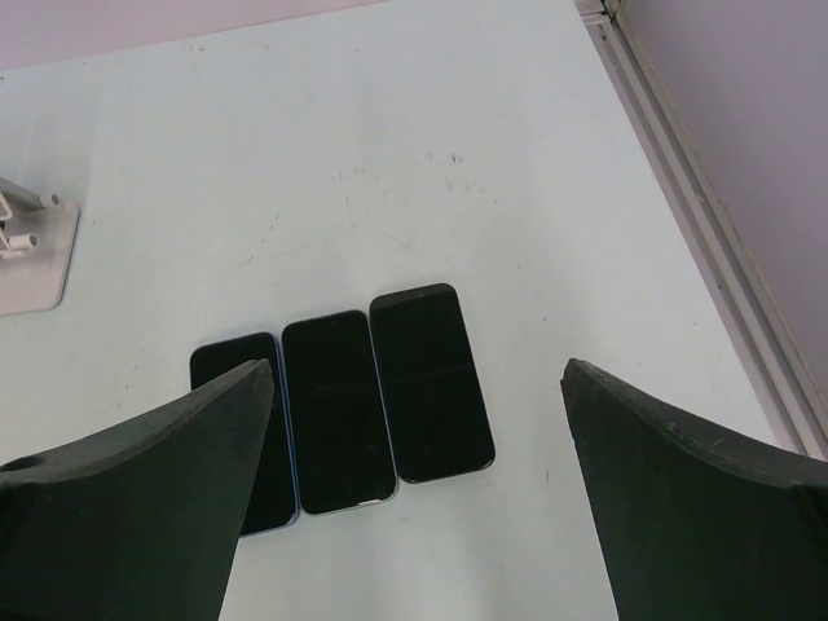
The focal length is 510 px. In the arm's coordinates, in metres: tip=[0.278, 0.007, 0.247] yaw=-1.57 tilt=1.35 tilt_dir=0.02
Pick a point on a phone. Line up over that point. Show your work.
Phone: at (346, 471)
Going straight down, the gripper lands at: (447, 484)
Offset right in the picture ≈ -0.071 m
Offset up in the picture ≈ 0.009 m
Picture right, in the arm's axes = (cos(yaw), sin(yaw)) = (cos(-1.57), sin(-1.57)) = (0.001, -1.000)
Picture up, in the arm's axes = (-sin(yaw), cos(yaw)) = (1.000, 0.001)
Move = offset right × picture right + offset up × picture up = -0.071 × (0.001, -1.000) + 0.009 × (1.000, 0.001) = (0.009, 0.071) m
New position = tip + move = (0.278, 0.007) + (0.009, 0.071) = (0.287, 0.078) m
Length of the move = √(0.009² + 0.071²) = 0.072 m
Lined up already (within 0.02 m)? 0.072 ≥ 0.02, so no
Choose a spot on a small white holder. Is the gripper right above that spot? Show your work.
Small white holder: at (35, 238)
Going straight down, the gripper lands at: (447, 484)
Offset right in the picture ≈ -0.331 m
Offset up in the picture ≈ 0.189 m
Picture right, in the arm's axes = (cos(yaw), sin(yaw)) = (cos(-1.57), sin(-1.57)) = (0.001, -1.000)
Picture up, in the arm's axes = (-sin(yaw), cos(yaw)) = (1.000, 0.001)
Move = offset right × picture right + offset up × picture up = -0.331 × (0.001, -1.000) + 0.189 × (1.000, 0.001) = (0.189, 0.331) m
New position = tip + move = (0.278, 0.007) + (0.189, 0.331) = (0.467, 0.338) m
Length of the move = √(0.189² + 0.331²) = 0.381 m
Lined up (within 0.02 m)? 0.381 ≥ 0.02, so no
